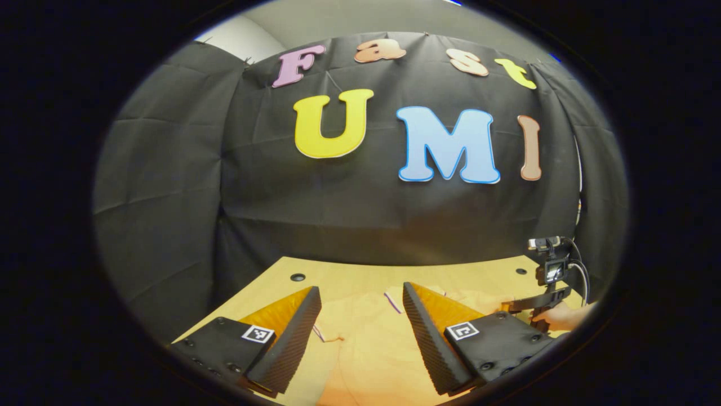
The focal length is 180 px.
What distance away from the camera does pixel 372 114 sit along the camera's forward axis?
0.56m

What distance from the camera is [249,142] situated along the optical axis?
0.64 meters

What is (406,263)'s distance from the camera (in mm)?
614

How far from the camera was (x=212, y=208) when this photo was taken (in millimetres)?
663

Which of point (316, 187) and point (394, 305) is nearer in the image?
point (394, 305)

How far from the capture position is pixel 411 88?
51.3 cm

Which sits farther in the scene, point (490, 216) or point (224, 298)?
point (224, 298)

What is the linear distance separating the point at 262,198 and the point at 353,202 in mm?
386

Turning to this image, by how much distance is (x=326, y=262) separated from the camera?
65.0 centimetres

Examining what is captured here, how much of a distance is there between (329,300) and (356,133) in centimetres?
60.3

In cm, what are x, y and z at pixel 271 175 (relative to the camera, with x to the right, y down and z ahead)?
(-35.2, -14.7, 64.5)

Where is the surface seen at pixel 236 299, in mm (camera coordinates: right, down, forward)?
(-369, 308, 373)

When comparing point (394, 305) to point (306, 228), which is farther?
point (306, 228)

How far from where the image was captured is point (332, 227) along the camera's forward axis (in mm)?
635

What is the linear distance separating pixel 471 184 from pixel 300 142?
0.64 metres

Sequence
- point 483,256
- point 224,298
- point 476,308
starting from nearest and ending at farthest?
point 476,308
point 483,256
point 224,298

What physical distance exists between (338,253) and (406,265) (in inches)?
10.13

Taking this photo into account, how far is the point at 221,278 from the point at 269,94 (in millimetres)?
1084

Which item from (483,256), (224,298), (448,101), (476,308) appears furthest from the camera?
(224,298)

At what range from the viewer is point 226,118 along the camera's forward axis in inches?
25.55

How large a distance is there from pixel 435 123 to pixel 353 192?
0.40 meters

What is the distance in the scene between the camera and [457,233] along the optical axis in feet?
1.86

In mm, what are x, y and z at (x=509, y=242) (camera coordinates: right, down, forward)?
(590, 155, 521)
